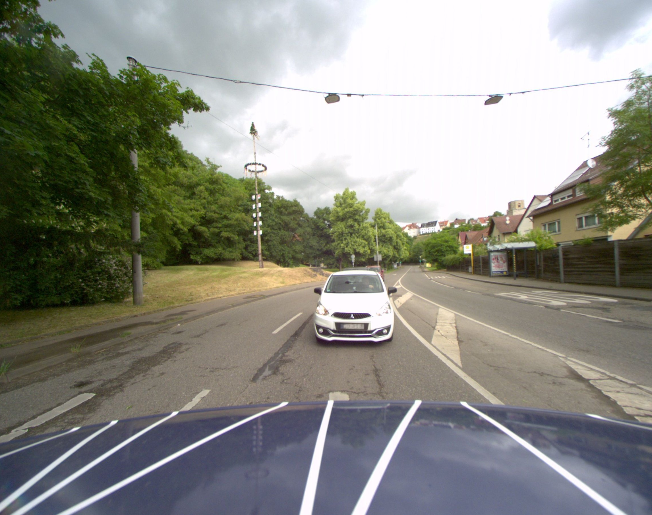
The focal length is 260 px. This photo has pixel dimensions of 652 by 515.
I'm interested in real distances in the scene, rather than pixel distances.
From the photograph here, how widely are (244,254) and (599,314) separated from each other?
43469 millimetres

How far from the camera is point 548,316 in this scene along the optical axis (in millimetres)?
7833

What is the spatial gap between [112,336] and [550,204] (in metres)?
38.0

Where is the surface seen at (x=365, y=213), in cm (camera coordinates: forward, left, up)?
(4523, -691, 760)

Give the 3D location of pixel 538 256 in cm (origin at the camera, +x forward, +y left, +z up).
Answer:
(1762, -1466, 7)

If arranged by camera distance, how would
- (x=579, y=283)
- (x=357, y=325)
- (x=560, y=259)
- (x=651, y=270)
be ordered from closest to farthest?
1. (x=357, y=325)
2. (x=651, y=270)
3. (x=579, y=283)
4. (x=560, y=259)

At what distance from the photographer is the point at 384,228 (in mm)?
60740

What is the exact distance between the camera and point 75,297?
31.6 ft

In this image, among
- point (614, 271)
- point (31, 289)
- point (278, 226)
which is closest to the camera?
point (31, 289)

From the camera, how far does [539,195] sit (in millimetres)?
38934

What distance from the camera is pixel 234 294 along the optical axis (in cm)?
1549

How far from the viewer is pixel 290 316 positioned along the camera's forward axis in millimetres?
8972

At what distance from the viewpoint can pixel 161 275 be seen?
67.5ft

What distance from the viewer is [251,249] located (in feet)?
147

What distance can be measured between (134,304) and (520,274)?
1013 inches

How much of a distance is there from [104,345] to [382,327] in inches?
246

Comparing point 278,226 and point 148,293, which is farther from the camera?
point 278,226

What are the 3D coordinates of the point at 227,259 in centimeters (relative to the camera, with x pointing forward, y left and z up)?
(4324, 1623, -36)

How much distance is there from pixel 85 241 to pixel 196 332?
13.8 feet

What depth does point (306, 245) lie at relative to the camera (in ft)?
207

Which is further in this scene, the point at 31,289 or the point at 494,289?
the point at 494,289

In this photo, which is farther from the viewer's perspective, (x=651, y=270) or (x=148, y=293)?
(x=148, y=293)

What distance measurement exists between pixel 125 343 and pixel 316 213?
60496 mm
